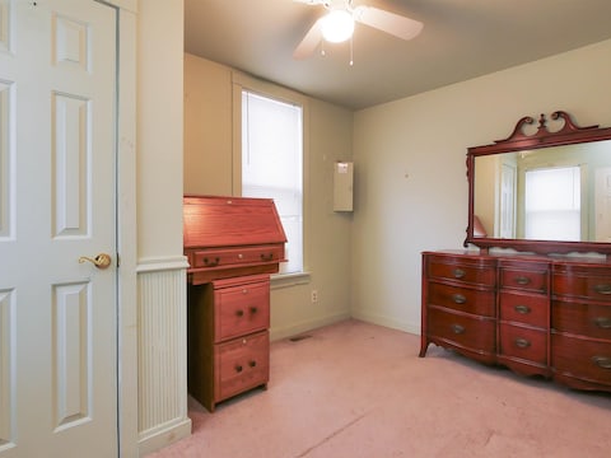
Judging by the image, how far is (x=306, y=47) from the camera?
206 centimetres

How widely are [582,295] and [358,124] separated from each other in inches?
105

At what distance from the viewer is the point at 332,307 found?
155 inches

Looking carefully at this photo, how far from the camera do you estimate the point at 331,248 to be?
3920 millimetres

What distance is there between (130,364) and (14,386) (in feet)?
1.41

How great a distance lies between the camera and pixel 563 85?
109 inches

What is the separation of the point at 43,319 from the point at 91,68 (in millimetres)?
1084

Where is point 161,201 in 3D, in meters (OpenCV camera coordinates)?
(-0.72, -0.14, 1.74)

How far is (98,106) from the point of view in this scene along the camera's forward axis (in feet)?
5.00

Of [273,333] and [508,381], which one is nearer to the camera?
[508,381]

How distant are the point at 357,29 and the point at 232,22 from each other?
81cm

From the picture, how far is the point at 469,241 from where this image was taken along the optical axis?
3.22 metres

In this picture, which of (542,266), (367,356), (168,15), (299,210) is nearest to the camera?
(168,15)

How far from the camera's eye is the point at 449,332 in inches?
113

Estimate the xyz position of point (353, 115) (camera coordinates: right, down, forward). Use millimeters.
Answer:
(542, -1314, 4094)

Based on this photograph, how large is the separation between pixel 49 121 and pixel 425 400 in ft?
8.30

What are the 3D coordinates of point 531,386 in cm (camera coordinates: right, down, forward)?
(155, 108, 249)

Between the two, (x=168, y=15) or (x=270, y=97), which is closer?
(x=168, y=15)

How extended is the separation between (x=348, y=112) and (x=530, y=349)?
287 cm

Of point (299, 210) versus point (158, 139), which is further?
point (299, 210)

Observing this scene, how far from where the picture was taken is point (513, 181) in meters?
3.00

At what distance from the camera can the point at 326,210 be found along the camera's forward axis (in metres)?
3.86

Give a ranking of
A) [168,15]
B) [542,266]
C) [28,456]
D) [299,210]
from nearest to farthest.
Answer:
[28,456], [168,15], [542,266], [299,210]
